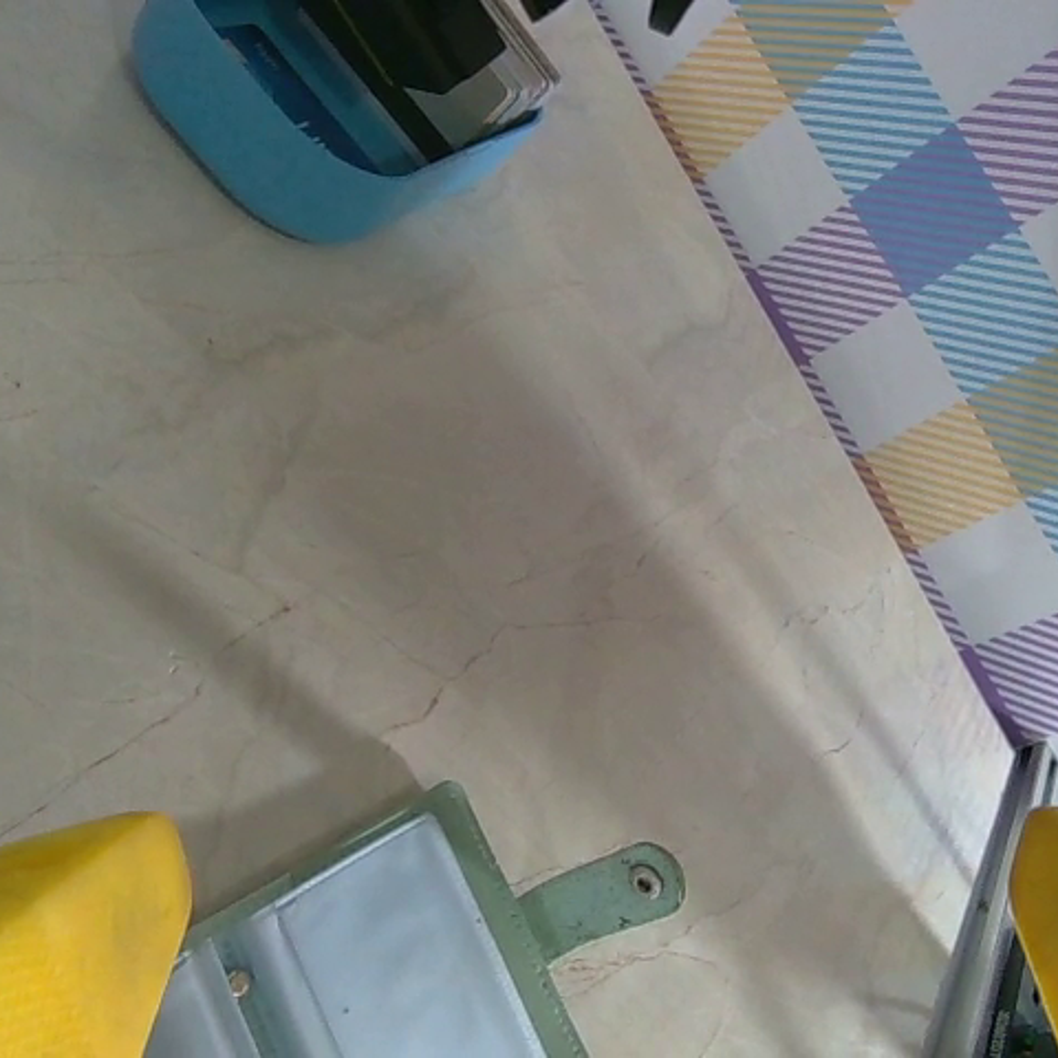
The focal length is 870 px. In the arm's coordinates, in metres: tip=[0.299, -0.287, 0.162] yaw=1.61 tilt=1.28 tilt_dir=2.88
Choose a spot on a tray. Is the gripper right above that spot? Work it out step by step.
Tray: at (272, 155)
Where the gripper would land: (88, 1043)
Error right in the picture ≈ -0.044 m (measured in the arm's xy plane; from this camera angle, the point appears right of the landing spot)
Error up in the picture ≈ 0.249 m
Picture right, in the arm's axes = (cos(yaw), sin(yaw)) = (cos(1.61), sin(1.61)) = (-0.039, 0.999)
Picture up, in the arm's axes = (-sin(yaw), cos(yaw)) = (-0.999, -0.039)
Move = error right * picture right + error up * picture up = -0.044 * (-0.039, 0.999) + 0.249 * (-0.999, -0.039) = (-0.247, -0.054) m
Goal = tip + move = (0.299, -0.287) + (-0.247, -0.054) = (0.052, -0.341) m
Length of the move = sqrt((-0.247)^2 + (-0.054)^2) = 0.253 m
Lined up (within 0.02 m)? 0.253 >= 0.02, so no
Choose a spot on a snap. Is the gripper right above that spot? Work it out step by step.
Snap: at (649, 882)
Where the gripper would land: (88, 1043)
Error right in the picture ≈ 0.122 m
Error up in the picture ≈ 0.049 m
Picture right, in the arm's axes = (cos(yaw), sin(yaw)) = (cos(1.61), sin(1.61)) = (-0.039, 0.999)
Picture up, in the arm's axes = (-sin(yaw), cos(yaw)) = (-0.999, -0.039)
Move = error right * picture right + error up * picture up = 0.122 * (-0.039, 0.999) + 0.049 * (-0.999, -0.039) = (-0.054, 0.120) m
Goal = tip + move = (0.299, -0.287) + (-0.054, 0.120) = (0.245, -0.167) m
Length of the move = sqrt((-0.054)^2 + 0.120^2) = 0.132 m
Lined up (within 0.02 m)? 0.132 >= 0.02, so no
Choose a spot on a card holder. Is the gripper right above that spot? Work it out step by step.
Card holder: at (371, 948)
Where the gripper would land: (88, 1043)
Error right in the picture ≈ 0.055 m
Error up in the picture ≈ 0.026 m
Picture right, in the arm's axes = (cos(yaw), sin(yaw)) = (cos(1.61), sin(1.61)) = (-0.039, 0.999)
Picture up, in the arm's axes = (-sin(yaw), cos(yaw)) = (-0.999, -0.039)
Move = error right * picture right + error up * picture up = 0.055 * (-0.039, 0.999) + 0.026 * (-0.999, -0.039) = (-0.028, 0.054) m
Goal = tip + move = (0.299, -0.287) + (-0.028, 0.054) = (0.271, -0.233) m
Length of the move = sqrt((-0.028)^2 + 0.054^2) = 0.061 m
Lined up (within 0.02 m)? 0.061 >= 0.02, so no
